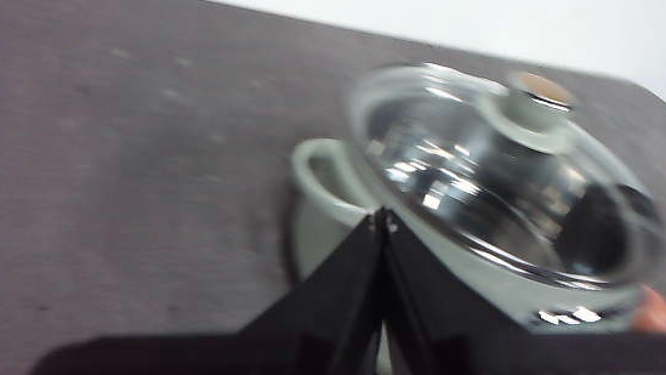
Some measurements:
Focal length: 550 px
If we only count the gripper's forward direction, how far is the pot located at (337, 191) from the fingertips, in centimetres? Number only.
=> 18.5
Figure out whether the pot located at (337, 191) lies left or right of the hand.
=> left
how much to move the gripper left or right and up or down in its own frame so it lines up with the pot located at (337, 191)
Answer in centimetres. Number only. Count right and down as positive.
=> (-2.7, 8.9)
